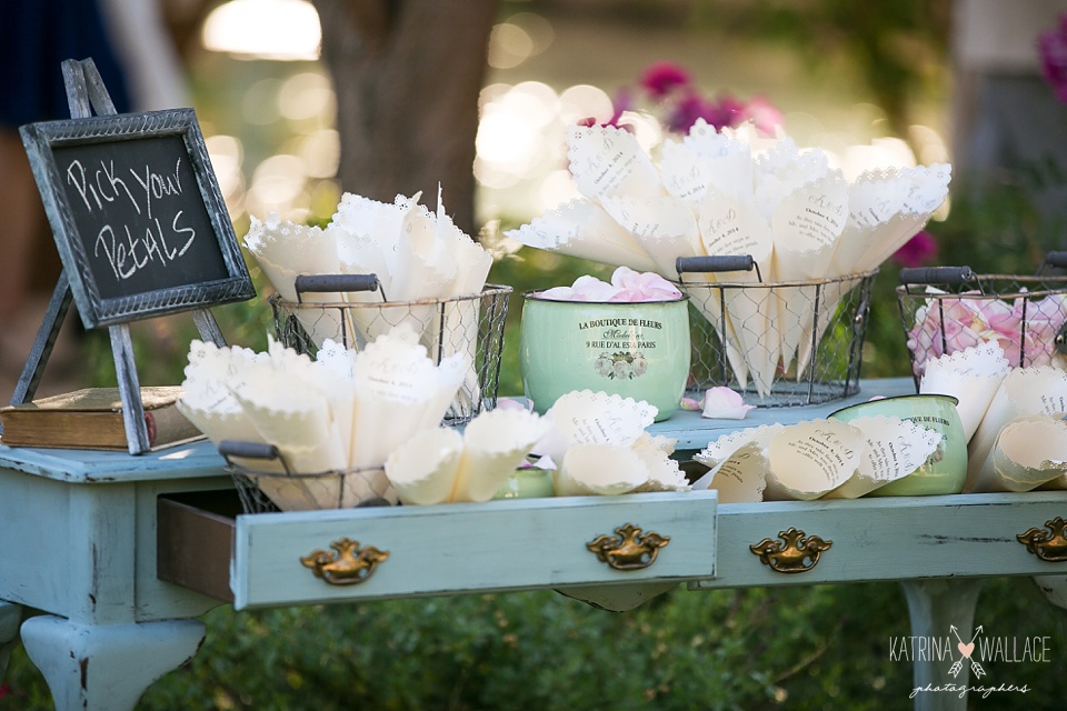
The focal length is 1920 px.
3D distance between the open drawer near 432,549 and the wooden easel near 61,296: 1.5 ft
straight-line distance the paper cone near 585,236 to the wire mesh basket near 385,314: 0.8 ft
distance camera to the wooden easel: 5.7 ft
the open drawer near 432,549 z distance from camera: 5.1 ft
